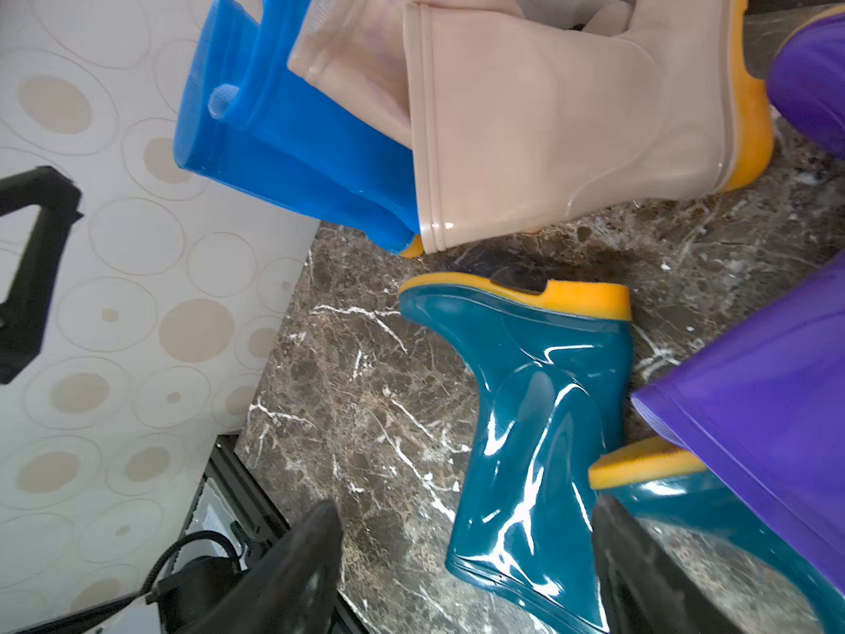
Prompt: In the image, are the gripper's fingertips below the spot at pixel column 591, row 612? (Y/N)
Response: N

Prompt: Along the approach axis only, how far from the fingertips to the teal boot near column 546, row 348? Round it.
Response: 0.21 m

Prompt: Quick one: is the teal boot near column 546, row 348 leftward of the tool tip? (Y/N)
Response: N

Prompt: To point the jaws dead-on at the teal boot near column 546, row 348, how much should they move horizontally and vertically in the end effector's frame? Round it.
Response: right 0.07 m, down 0.08 m

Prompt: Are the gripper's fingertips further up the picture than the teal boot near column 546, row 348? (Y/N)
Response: N

